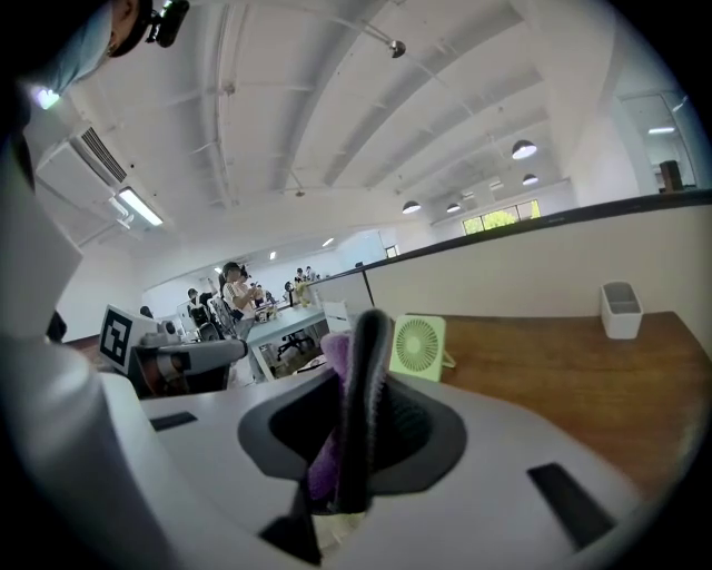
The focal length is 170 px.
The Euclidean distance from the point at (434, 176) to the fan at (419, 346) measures 5.66 m.
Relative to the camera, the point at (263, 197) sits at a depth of 3.51 m.
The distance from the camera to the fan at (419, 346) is 0.34 m.
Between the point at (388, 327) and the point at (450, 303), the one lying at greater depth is the point at (450, 303).
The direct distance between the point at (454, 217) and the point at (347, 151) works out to 4.36 m.
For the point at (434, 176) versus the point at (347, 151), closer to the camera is the point at (347, 151).
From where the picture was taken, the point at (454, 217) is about 5.35 m away.
